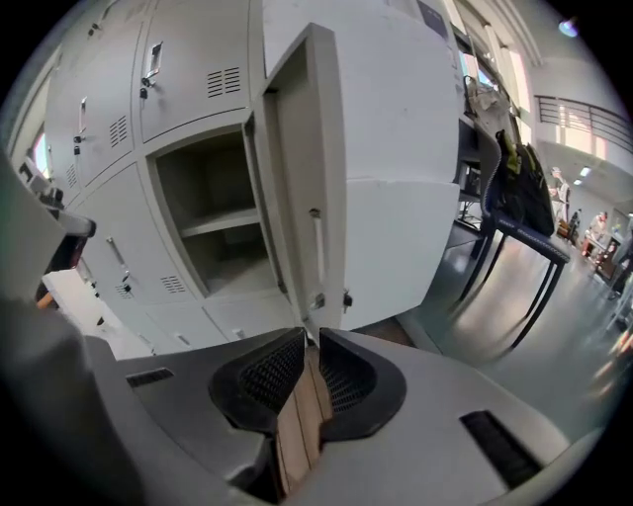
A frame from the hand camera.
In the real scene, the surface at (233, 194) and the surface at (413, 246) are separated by 75.4 centimeters, point to point.
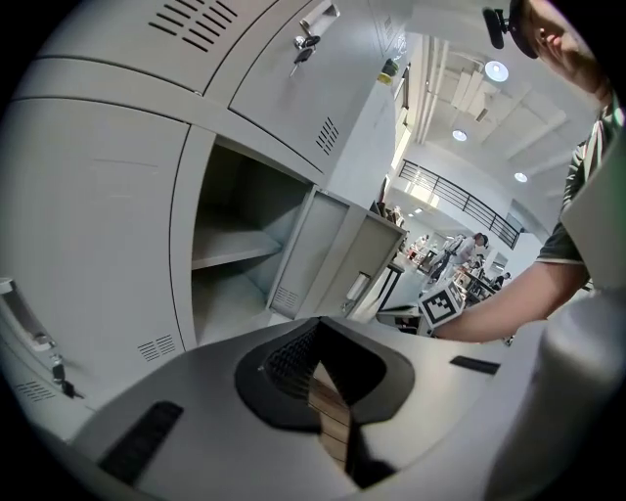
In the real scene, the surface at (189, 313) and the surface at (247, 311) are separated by 24.5 centimeters, point to point.
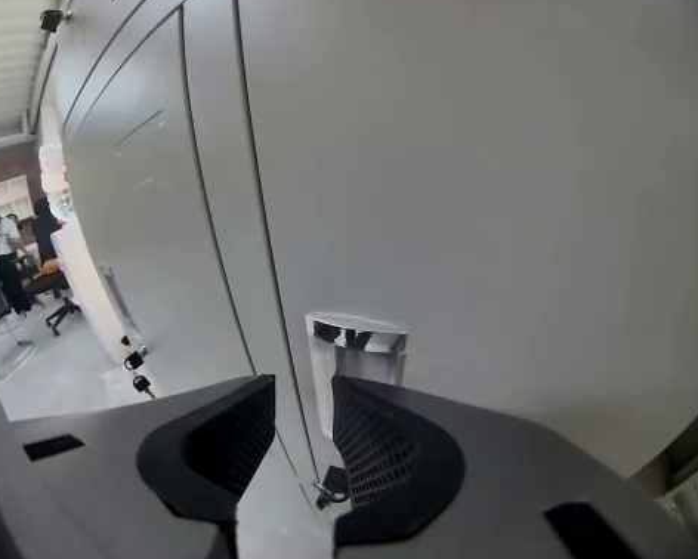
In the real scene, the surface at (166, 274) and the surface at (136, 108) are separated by 10.0 centimeters, point to point.
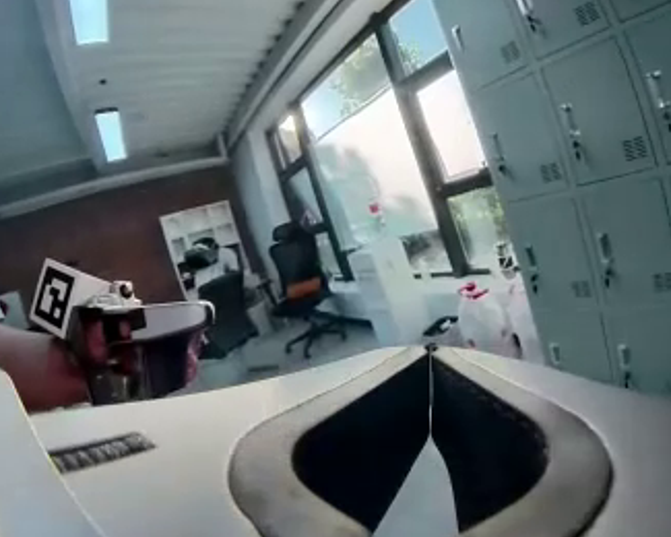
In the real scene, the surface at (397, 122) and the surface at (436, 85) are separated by 48.5 centimeters, point to point.
